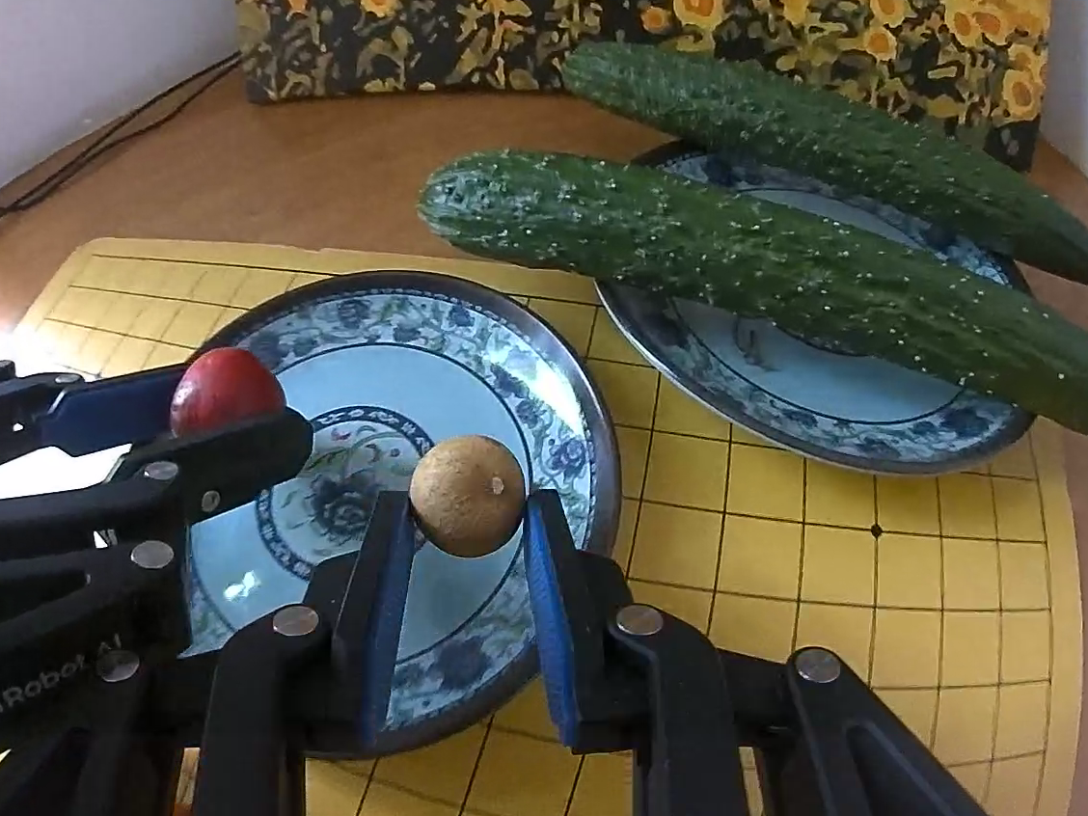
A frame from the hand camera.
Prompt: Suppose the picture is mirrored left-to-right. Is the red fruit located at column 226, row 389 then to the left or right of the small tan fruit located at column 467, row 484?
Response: right

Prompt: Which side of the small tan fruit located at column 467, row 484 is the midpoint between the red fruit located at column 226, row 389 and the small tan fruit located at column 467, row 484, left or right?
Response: left

